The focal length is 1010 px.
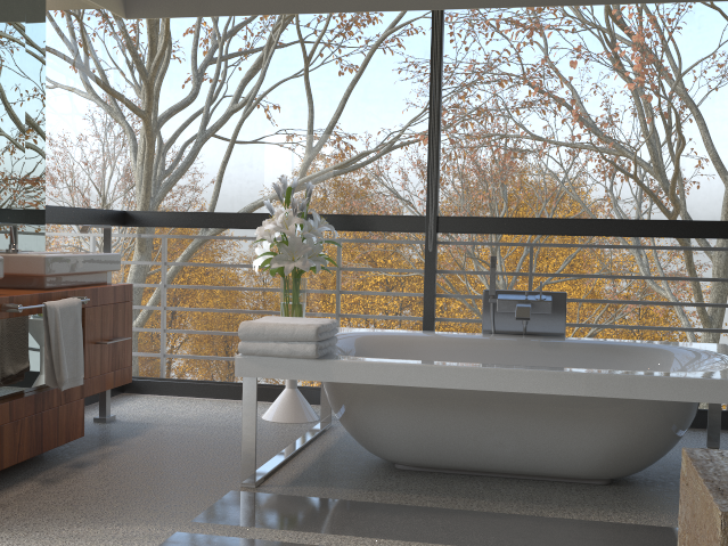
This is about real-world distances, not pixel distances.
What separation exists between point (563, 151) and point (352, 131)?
1.55 metres

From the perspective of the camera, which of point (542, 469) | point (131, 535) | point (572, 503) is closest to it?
point (131, 535)

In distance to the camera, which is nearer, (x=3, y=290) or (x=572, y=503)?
(x=572, y=503)

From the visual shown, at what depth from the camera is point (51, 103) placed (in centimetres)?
693

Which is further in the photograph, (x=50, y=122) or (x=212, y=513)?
(x=50, y=122)

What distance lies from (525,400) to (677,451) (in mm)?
1285

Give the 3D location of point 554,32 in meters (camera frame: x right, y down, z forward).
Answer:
(1.34, -1.69, 7.25)

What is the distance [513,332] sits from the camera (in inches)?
195

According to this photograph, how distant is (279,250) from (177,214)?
3.37ft

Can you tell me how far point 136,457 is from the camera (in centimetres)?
425

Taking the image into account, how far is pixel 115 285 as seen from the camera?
4.68 meters

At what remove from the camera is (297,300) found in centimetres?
520

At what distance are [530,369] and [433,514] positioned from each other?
2.01 ft

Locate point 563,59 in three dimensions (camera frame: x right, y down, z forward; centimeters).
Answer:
(142, -152, 734)

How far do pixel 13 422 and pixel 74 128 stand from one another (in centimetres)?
389

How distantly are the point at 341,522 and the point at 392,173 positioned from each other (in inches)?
174

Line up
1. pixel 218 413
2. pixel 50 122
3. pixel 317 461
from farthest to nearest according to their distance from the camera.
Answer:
pixel 50 122
pixel 218 413
pixel 317 461

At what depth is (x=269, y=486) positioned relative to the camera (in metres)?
3.83

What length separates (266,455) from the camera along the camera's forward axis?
4369mm

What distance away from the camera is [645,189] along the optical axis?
55.4 ft

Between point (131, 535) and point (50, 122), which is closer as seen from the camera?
point (131, 535)

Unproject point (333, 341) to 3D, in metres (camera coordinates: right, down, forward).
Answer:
(-0.12, 0.27, 3.92)

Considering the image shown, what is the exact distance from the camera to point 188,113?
815 centimetres
